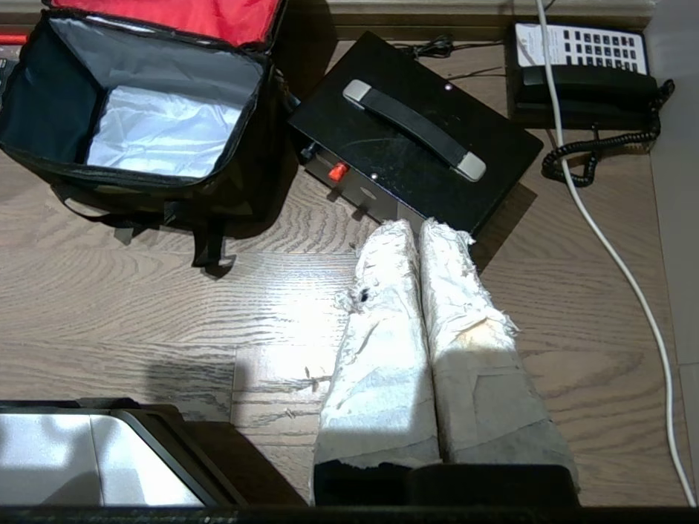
Query: What is the Euclidean distance between the point at [485, 235] and the point at [212, 116]?
(A) 0.667 m
(B) 0.458 m
Result: B
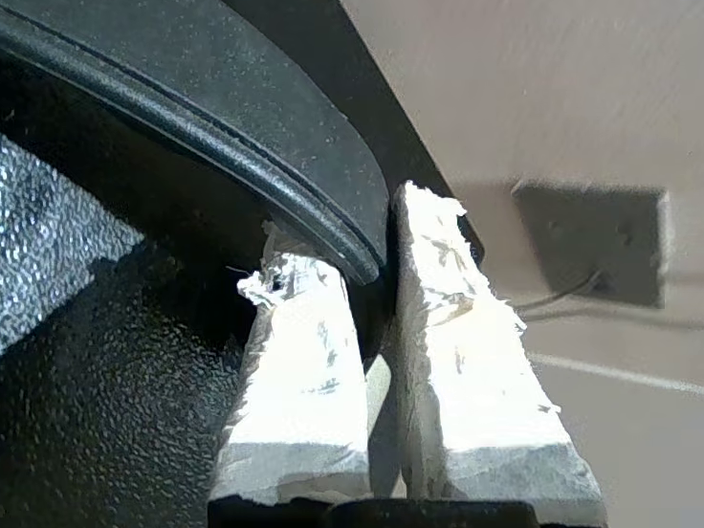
Query: What is the Euclidean distance between the point at [477, 187] and the point at [484, 183]?
Result: 0.008 m
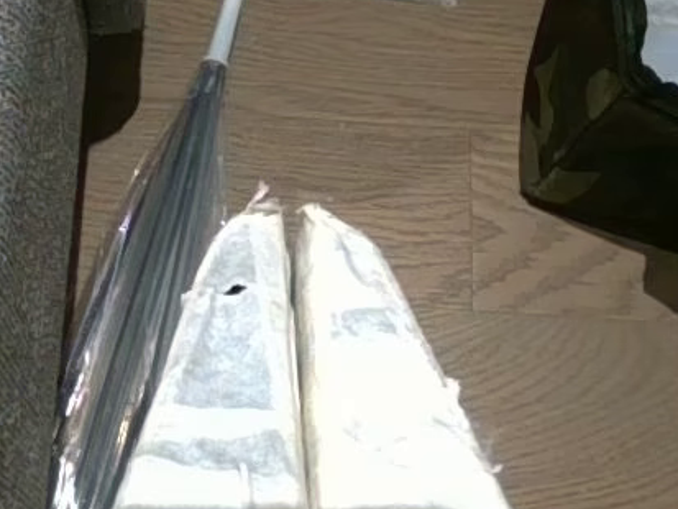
Query: What is the Euclidean distance between the point at [667, 316] and the point at [296, 135]?
(A) 0.147 m
(B) 0.079 m
(C) 0.275 m
Result: C
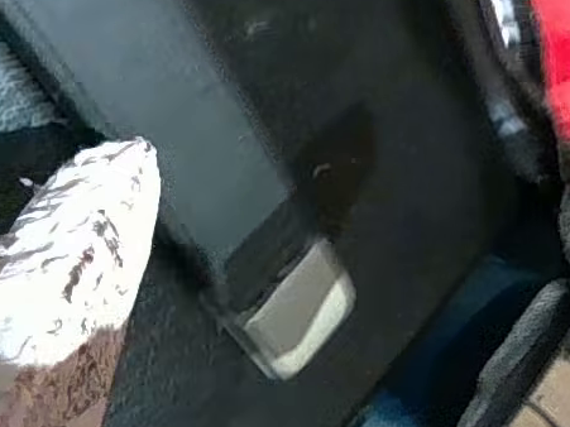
Query: What is the Euclidean distance between the point at [560, 389] and the point at [453, 123]?
(A) 0.741 m
(B) 0.415 m
Result: B
